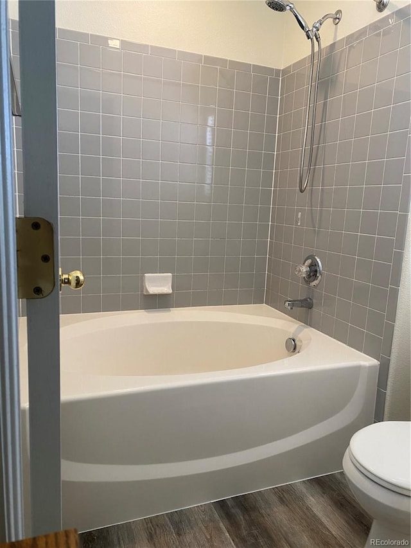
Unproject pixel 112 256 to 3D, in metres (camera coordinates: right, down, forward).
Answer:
(-0.54, -0.10, 2.31)

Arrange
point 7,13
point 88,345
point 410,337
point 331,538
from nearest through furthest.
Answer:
point 7,13
point 331,538
point 410,337
point 88,345

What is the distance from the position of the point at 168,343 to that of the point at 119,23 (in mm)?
1738

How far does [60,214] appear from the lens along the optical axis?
2.18 metres

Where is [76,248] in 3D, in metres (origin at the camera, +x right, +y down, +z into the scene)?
(-0.72, -0.14, 2.23)

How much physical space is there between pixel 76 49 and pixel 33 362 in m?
2.00

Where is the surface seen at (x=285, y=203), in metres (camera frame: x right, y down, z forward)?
(0.50, -0.43, 2.50)

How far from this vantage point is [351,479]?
1.23m

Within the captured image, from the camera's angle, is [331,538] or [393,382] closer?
[331,538]

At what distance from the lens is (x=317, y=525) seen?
1.51 meters

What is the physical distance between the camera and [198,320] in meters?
2.35

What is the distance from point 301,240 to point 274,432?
1.11m

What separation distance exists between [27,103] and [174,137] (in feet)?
6.22

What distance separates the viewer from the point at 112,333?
214 cm

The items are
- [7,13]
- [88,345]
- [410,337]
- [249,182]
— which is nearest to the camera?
[7,13]

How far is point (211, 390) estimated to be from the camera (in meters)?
1.53

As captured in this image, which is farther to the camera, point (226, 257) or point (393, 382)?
point (226, 257)

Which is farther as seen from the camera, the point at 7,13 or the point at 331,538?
the point at 331,538

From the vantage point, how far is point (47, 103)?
52cm

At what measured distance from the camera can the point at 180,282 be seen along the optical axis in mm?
2486

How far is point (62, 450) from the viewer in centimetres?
137

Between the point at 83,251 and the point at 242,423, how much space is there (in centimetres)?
127

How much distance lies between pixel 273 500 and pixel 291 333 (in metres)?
0.85
